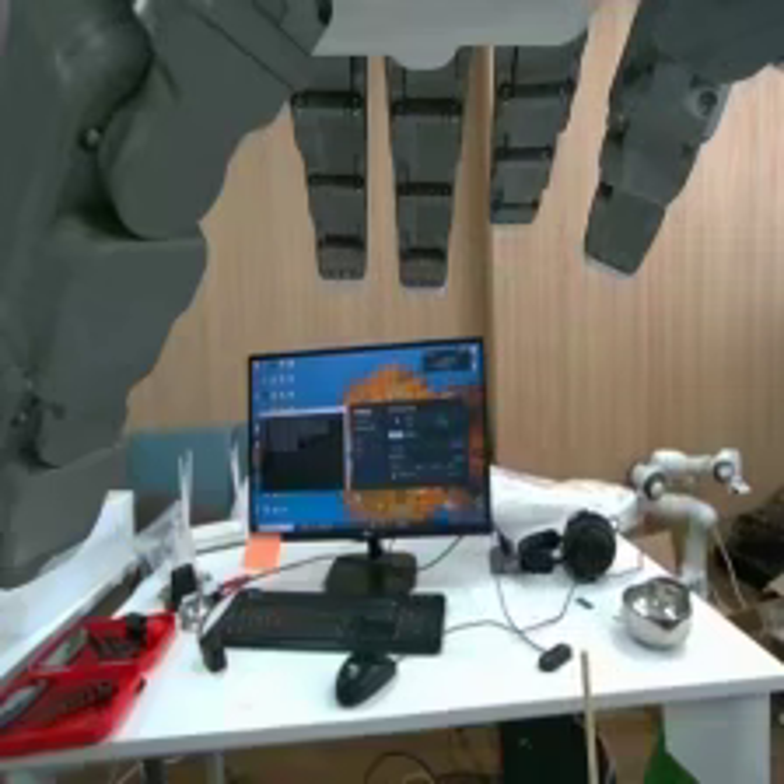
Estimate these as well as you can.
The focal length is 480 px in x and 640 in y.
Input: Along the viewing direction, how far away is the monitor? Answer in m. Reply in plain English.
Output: Its depth is about 1.080 m.
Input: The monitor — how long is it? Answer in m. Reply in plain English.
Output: Estimated 0.543 m.
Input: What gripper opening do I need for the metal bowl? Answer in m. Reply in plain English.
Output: Close to 0.110 m.
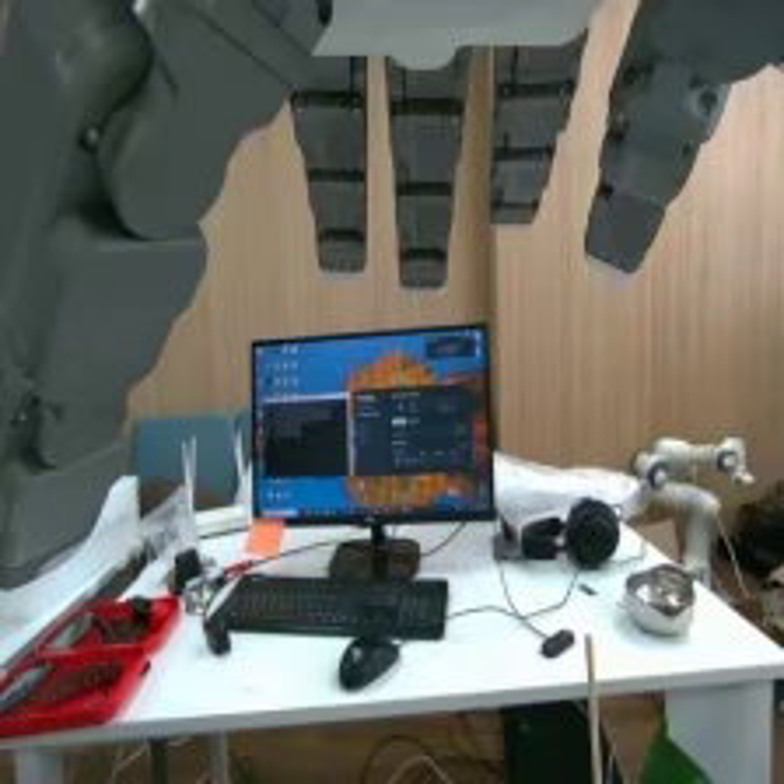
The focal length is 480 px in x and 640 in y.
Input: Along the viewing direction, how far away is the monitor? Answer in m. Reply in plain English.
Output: Its depth is about 1.079 m.
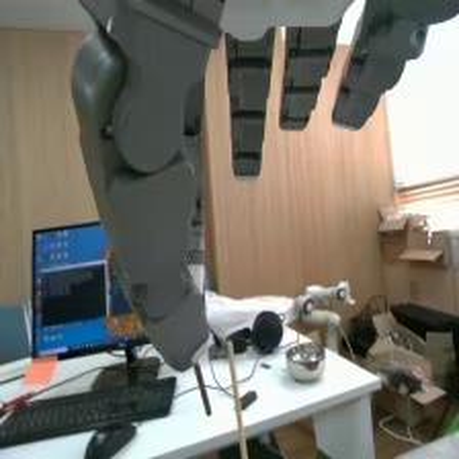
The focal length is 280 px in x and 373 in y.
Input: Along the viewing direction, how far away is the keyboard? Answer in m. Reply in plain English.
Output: Its depth is about 0.716 m.
